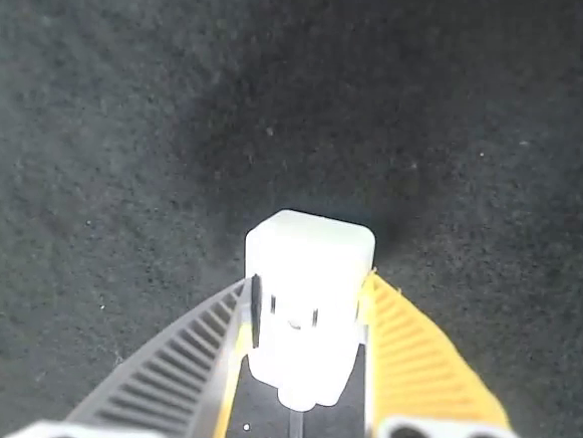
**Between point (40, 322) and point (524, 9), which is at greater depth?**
point (40, 322)

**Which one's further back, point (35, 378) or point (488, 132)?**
point (35, 378)

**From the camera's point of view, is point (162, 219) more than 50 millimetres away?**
yes

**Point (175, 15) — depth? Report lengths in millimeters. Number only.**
95

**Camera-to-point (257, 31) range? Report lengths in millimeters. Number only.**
96

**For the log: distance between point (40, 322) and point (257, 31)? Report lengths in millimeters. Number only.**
99

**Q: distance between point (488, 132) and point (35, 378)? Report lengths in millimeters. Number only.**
142

